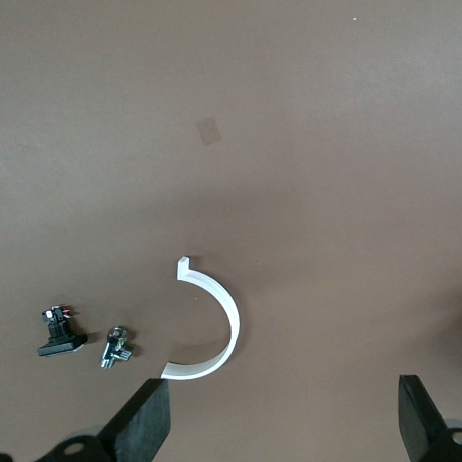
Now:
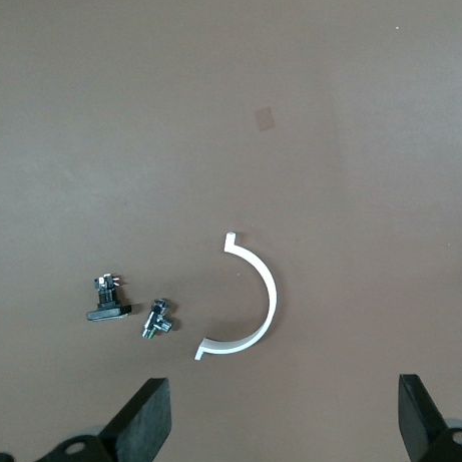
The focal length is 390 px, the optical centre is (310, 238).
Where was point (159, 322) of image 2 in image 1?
[118, 351]
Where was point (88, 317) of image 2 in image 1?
[40, 352]
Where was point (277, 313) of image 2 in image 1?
[241, 334]
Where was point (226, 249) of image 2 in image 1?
[180, 276]
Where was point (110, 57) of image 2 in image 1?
[20, 64]
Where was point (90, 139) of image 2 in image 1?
[13, 162]
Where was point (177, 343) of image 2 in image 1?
[140, 370]
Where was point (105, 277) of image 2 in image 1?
[54, 309]
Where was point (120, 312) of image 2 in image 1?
[74, 345]
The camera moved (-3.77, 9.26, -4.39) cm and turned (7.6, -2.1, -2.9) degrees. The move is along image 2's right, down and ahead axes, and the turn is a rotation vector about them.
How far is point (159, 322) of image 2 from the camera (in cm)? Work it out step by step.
Same point in image 1: (118, 351)
Lens distortion: small
Corrected for the turn = (118, 351) rotated by (-7.6, 2.1, 2.9) degrees = (120, 397)
Shift in y = 397 - 322 = 75 px
Pixels from centre = 397 - 238 = 159 px
Depth = (focal length * move down - pixels from centre * move ahead) / shift = (390 * 9.26 - 159 * (-4.39)) / 75 = (3611.4 - (-698.01)) / 75 = 4309.41 / 75 = 57.5 cm
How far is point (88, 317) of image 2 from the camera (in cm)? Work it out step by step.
Same point in image 1: (40, 352)
Lens distortion: small
Corrected for the turn = (40, 352) rotated by (-7.6, 2.1, 2.9) degrees = (42, 393)
Shift in y = 393 - 317 = 76 px
Pixels from centre = 393 - 238 = 155 px
Depth = (focal length * move down - pixels from centre * move ahead) / shift = (390 * 9.26 - 155 * (-4.39)) / 76 = (3611.4 - (-680.45)) / 76 = 4291.85 / 76 = 56.5 cm
